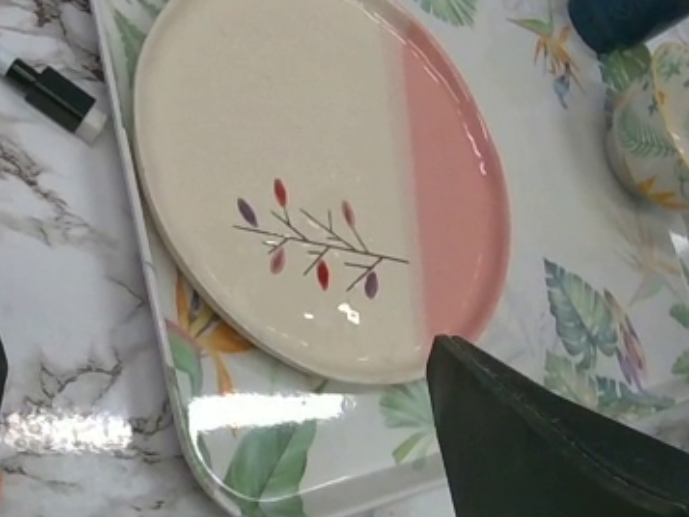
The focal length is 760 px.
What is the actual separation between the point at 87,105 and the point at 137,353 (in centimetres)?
9.7

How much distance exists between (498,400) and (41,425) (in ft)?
0.607

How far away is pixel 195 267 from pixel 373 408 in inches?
4.12

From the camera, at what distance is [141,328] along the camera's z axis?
280 mm

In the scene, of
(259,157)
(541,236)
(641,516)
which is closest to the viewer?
(641,516)

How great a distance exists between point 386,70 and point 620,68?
260mm

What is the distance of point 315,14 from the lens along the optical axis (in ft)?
1.221

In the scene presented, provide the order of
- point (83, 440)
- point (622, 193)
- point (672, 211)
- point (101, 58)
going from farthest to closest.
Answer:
point (672, 211)
point (622, 193)
point (101, 58)
point (83, 440)

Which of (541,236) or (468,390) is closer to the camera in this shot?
(468,390)

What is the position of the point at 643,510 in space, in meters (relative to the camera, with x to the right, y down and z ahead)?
(0.028, 0.023, 0.074)

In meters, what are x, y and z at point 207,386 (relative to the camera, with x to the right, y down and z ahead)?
(-0.053, 0.049, 0.286)

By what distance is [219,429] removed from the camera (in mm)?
284

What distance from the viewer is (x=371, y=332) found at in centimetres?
33.4

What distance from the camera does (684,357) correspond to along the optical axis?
50.8 cm

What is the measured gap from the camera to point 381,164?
14.57 inches

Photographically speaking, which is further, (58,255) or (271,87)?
(271,87)

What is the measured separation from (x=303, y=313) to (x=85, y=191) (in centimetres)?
10.1

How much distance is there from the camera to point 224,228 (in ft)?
0.996

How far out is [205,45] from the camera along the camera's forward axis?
325 millimetres

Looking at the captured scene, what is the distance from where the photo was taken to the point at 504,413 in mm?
111

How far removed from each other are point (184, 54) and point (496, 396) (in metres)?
0.246

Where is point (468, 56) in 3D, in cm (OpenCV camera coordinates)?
(7.2, -12.0, 46.0)

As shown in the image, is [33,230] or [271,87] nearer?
[33,230]
